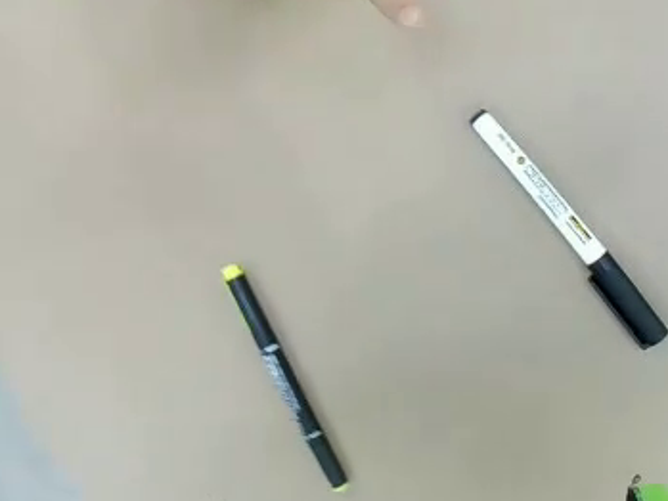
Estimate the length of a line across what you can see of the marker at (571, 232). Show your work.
Real size: about 13.7 cm
Endpoints: (478, 112), (657, 341)
Apparent size = sqrt((657 - 478)^2 + (341 - 112)^2) = 291 px
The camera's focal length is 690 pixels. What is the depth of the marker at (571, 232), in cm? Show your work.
Distance from the camera = focal length * real size / apparent size = 690 * 13.7 / 291 = 32.5 cm
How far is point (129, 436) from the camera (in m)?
0.399
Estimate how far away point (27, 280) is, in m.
0.398
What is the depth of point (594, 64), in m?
0.301
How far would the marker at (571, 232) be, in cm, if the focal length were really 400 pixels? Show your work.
Distance from the camera = focal length * real size / apparent size = 400 * 13.7 / 291 = 18.8 cm
